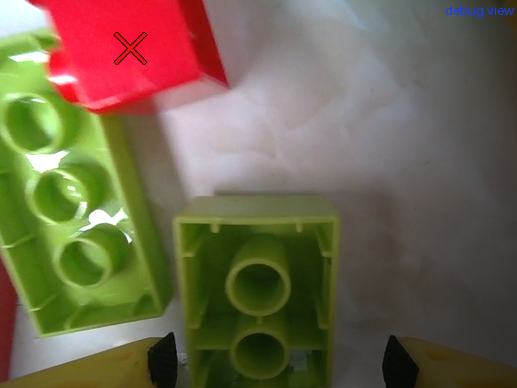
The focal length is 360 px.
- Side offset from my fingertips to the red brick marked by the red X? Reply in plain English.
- The arm's lateral step to align the jaws with the red brick marked by the red X is 2.3 centimetres left.
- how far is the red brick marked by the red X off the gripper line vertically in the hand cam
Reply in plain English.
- Measured in the wrist cam image, the red brick marked by the red X's vertical distance from the end effector's aim line is 7.2 centimetres up.
